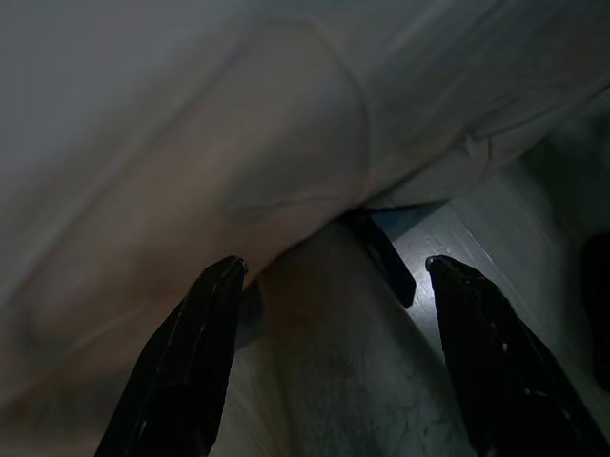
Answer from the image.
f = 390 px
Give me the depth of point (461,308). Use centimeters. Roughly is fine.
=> Around 9 centimeters.
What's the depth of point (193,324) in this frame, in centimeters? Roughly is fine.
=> Around 8 centimeters.
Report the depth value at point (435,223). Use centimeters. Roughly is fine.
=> Around 55 centimeters.
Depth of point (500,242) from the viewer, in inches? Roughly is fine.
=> Around 21 inches.
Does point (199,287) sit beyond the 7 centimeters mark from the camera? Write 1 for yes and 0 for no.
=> 1
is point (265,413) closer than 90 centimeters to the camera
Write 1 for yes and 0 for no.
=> 1
